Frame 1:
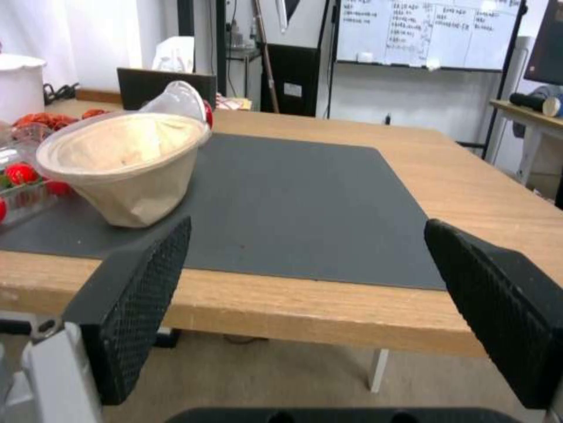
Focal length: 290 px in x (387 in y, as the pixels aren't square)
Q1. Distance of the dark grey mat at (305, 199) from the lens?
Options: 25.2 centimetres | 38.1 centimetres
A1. 38.1 centimetres

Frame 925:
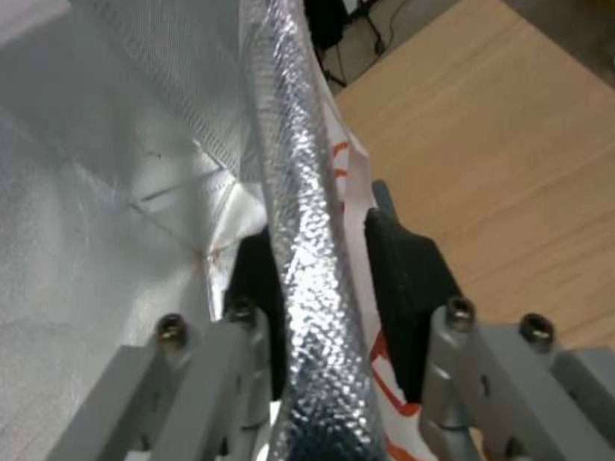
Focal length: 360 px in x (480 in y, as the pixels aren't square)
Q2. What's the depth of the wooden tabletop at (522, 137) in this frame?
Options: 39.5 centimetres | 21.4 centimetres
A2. 39.5 centimetres

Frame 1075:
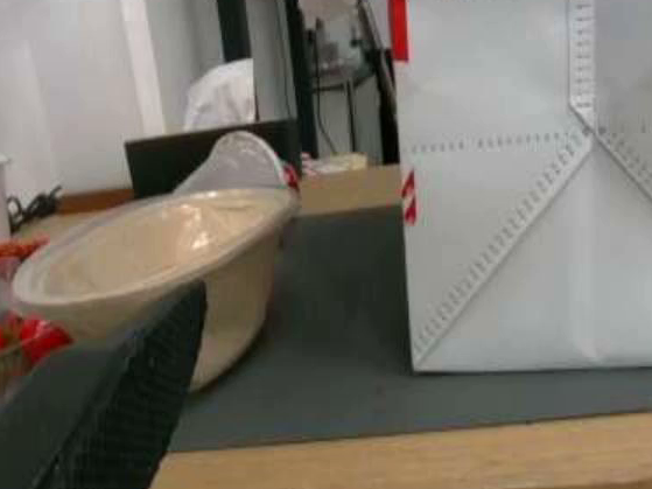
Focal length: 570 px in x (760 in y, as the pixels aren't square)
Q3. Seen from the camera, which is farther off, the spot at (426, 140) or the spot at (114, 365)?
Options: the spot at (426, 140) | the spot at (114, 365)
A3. the spot at (426, 140)

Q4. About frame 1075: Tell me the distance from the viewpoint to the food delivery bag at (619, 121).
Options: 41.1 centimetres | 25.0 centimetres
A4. 25.0 centimetres

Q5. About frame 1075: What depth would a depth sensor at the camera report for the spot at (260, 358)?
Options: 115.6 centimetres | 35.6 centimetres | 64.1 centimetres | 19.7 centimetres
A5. 35.6 centimetres

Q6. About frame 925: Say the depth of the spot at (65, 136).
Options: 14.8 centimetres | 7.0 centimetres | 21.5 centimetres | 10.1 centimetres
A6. 21.5 centimetres

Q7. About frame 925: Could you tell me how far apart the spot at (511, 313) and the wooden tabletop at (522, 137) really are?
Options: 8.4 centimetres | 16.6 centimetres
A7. 16.6 centimetres

